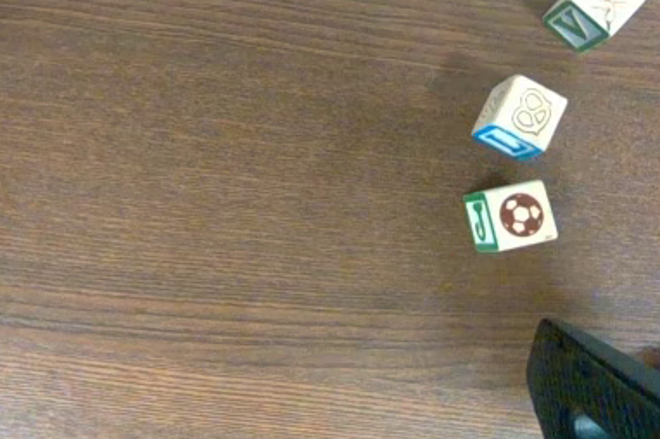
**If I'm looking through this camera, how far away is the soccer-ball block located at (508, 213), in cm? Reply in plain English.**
The estimated depth of the soccer-ball block located at (508, 213) from the camera is 27.3 centimeters.

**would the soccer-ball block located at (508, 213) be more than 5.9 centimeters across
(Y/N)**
N

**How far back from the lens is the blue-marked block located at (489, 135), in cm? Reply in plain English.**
Seen from the camera, the blue-marked block located at (489, 135) lies at a depth of 29.8 centimeters.

